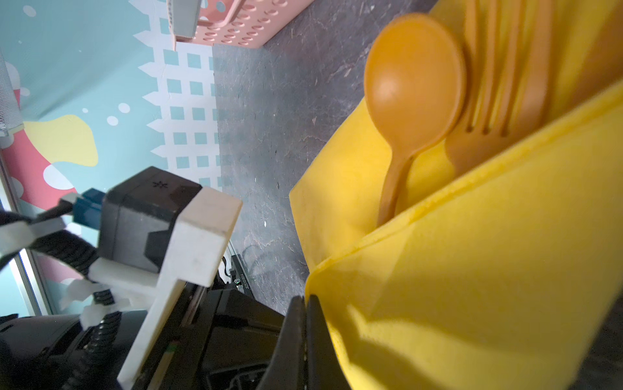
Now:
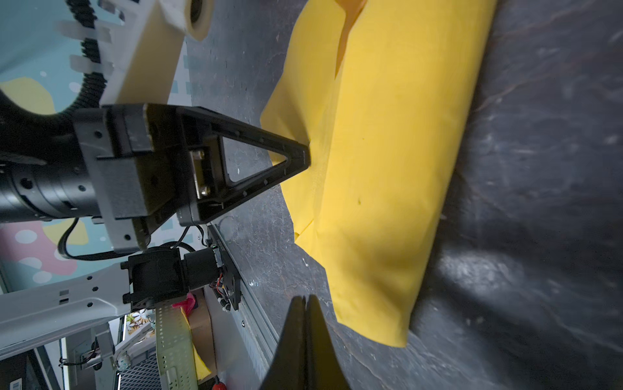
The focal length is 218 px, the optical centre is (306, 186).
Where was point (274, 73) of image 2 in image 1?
[309, 154]
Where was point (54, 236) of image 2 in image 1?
hidden
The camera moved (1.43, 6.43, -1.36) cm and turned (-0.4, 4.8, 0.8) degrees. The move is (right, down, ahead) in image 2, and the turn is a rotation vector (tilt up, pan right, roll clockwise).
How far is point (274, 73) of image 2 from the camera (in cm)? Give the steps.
In image 1: (309, 154)
Lens distortion: small, but non-square pixels can throw off triangulation
Estimated depth ≈ 18.3 cm
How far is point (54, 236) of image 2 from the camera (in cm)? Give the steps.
In image 1: hidden, so can't triangulate
Estimated depth ≈ 51.0 cm
